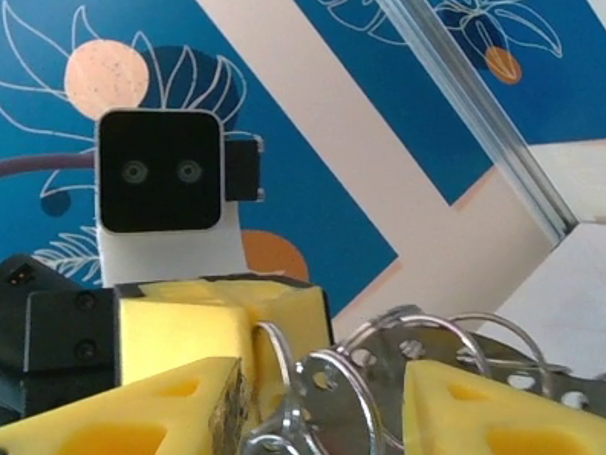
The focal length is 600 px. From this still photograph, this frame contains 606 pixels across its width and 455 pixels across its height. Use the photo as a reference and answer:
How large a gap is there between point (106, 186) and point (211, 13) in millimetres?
637

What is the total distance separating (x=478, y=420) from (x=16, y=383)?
223 mm

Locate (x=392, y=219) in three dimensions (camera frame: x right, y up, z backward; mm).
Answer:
(128, 12, -858)

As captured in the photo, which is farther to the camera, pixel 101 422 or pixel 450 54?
pixel 450 54

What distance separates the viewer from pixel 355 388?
0.14 metres

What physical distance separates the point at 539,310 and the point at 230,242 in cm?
65.5

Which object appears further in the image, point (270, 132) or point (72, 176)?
point (270, 132)

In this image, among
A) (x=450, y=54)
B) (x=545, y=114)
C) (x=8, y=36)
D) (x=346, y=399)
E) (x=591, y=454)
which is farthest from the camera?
(x=450, y=54)

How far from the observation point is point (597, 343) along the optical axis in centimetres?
65.7

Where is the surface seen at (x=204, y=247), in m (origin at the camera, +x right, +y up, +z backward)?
(-0.034, -0.007, -0.212)

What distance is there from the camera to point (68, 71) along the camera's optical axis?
0.73 meters

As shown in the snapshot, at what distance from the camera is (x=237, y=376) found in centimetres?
9.0

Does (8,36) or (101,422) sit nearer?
(101,422)

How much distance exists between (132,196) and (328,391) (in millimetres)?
101

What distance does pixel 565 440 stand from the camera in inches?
2.80

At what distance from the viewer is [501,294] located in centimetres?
91.6

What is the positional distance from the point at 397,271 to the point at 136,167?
0.70 meters

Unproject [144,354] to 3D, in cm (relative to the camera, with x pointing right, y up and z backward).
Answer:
(-3.4, -2.7, -13.3)

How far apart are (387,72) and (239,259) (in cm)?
68.0

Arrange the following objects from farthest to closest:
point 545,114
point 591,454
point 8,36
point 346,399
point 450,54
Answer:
point 450,54
point 545,114
point 8,36
point 346,399
point 591,454

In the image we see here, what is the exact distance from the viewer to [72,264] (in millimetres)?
748

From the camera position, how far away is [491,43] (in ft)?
2.51

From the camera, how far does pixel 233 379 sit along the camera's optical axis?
0.09 meters
